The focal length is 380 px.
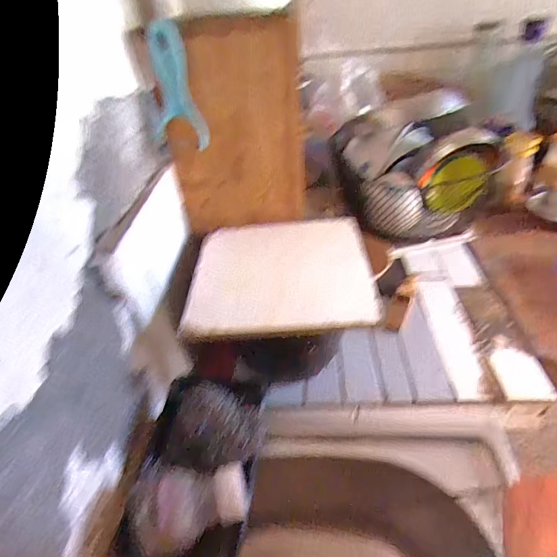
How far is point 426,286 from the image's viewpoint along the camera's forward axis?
0.616 metres

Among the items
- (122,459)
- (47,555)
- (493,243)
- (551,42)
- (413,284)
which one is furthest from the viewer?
(551,42)

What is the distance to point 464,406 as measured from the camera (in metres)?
0.458

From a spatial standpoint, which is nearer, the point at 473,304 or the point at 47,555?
the point at 47,555

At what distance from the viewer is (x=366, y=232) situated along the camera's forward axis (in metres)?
0.680

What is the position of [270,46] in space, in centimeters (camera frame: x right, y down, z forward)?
(-0.8, -23.2, 37.7)

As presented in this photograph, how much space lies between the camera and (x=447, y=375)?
0.496m

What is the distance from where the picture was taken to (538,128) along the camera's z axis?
774 mm

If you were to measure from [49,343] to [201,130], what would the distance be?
28.3 cm

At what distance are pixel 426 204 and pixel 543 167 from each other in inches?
16.14

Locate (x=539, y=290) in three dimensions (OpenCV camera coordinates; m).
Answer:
(0.405, 0.018, 0.584)

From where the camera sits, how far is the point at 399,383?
1.615 feet

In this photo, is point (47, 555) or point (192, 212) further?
point (192, 212)

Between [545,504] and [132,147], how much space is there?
456mm

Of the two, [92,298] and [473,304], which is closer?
[92,298]

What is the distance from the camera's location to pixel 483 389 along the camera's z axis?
47.2 centimetres

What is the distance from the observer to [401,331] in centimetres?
55.6

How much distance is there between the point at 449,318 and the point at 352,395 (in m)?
0.203

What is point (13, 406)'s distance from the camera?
9.20 inches

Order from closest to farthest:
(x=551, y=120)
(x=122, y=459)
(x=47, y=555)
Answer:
(x=47, y=555) < (x=122, y=459) < (x=551, y=120)

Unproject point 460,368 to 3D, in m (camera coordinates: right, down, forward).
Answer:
(0.242, 0.119, 0.501)

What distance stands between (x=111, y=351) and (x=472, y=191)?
0.576 metres

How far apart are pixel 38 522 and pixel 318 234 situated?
15.30 inches
